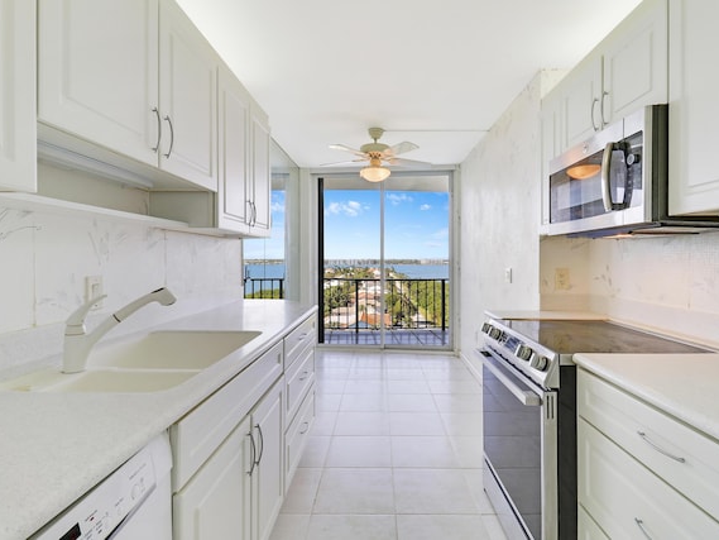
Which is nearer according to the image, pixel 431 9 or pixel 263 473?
pixel 263 473

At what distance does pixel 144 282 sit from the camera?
178 centimetres

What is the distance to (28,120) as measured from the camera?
2.79 feet

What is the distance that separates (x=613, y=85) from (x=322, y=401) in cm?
292

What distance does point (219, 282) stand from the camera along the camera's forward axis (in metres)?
2.64

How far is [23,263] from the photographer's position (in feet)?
3.86

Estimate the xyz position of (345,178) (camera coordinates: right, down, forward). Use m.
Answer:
(-0.18, -1.24, 5.08)

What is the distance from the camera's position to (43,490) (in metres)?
0.54

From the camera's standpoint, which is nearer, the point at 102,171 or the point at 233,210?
the point at 102,171

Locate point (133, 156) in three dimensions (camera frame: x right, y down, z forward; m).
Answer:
(-0.73, -0.37, 1.23)

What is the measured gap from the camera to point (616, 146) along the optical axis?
4.73 ft

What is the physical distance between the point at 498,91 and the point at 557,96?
2.43 ft

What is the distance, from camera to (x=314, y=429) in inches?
107

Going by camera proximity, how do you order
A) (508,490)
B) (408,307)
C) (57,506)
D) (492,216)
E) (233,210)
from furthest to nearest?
(408,307) > (492,216) > (233,210) > (508,490) > (57,506)

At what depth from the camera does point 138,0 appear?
1.26 metres

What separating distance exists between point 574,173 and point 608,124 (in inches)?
10.3

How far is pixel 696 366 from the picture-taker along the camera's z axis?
1113mm

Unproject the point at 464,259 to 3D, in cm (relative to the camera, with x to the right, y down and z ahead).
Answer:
(133, -13, 463)

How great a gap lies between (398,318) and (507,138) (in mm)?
3065

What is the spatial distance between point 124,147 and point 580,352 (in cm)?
167

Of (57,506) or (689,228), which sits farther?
(689,228)

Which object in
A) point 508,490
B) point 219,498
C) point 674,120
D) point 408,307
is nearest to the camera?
point 219,498

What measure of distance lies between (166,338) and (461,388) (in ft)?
9.02
